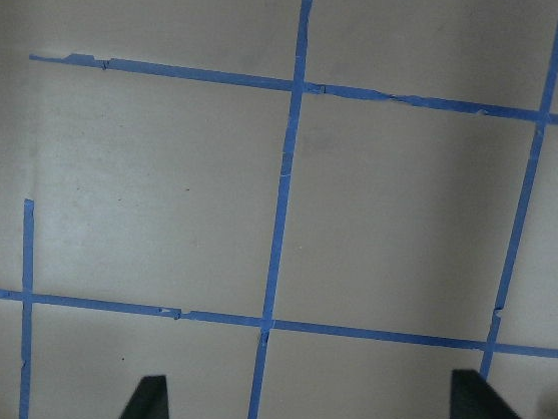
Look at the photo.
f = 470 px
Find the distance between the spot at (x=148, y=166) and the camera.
around 17.8 inches

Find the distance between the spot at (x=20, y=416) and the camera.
around 19.6 inches

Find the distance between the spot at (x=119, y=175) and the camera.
around 17.8 inches

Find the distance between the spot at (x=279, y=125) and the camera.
around 17.6 inches

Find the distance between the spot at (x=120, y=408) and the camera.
around 19.6 inches

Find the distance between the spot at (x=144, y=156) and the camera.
around 17.7 inches

